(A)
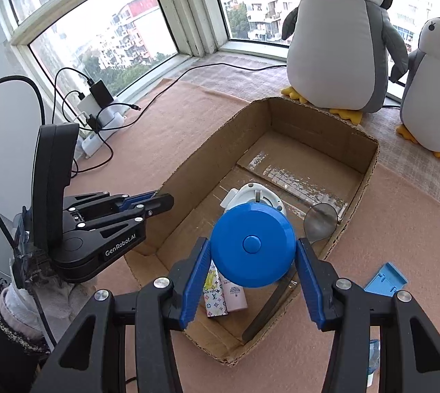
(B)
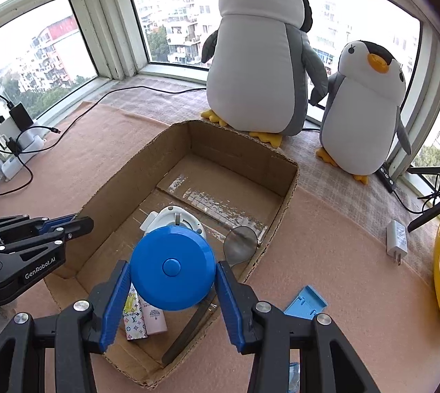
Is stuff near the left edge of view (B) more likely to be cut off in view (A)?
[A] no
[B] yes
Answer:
A
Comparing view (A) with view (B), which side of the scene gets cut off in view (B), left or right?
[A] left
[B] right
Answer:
A
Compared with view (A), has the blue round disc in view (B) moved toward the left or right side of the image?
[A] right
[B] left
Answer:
B
